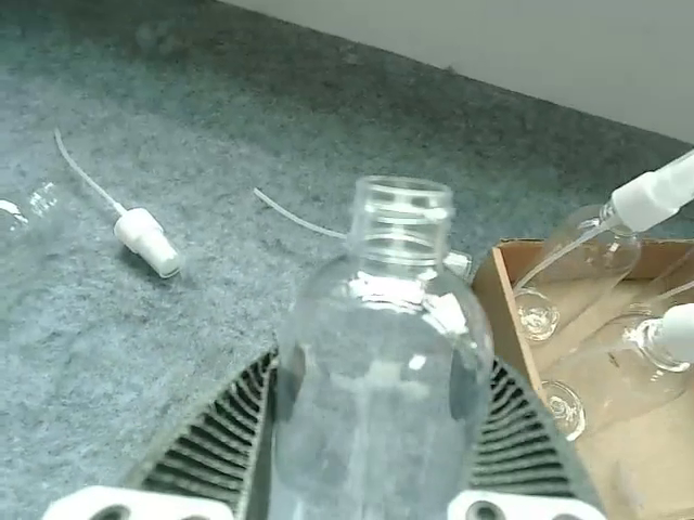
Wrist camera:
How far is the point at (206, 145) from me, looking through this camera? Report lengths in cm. 35.9 cm
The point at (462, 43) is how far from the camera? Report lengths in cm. 43.0 cm
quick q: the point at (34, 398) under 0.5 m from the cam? Yep
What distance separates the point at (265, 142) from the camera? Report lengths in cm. 37.0 cm
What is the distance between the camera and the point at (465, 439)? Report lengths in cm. 11.9 cm
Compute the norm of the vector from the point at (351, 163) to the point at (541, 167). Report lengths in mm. 157 mm
